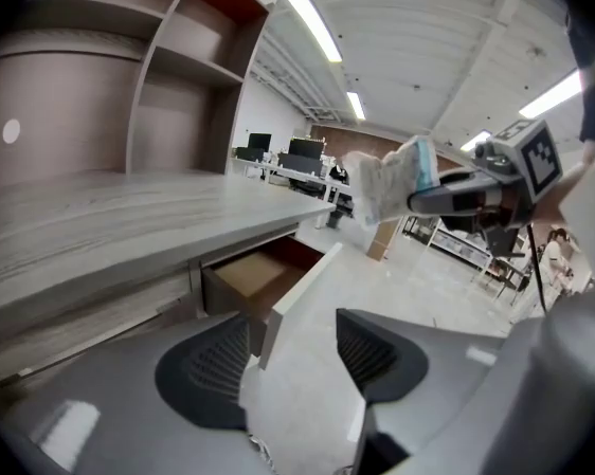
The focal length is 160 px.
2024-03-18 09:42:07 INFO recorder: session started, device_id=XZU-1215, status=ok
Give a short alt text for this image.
Gripper view of an open desk drawer
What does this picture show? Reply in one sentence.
A wide-angle view from a gripper shows a wooden desk with shelves and an open drawer, while another gripper holds a white and light blue item in a large, bright office-like room.
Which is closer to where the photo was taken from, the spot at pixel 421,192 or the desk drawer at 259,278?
The spot at pixel 421,192 is in front.
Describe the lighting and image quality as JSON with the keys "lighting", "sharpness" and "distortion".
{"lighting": "bright indoor light from ceiling strip lights", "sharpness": "somewhat soft", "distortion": "strong wide-angle distortion"}
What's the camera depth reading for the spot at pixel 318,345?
I'd say 78 cm.
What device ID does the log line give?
The device ID in the log line is XZU-1215.
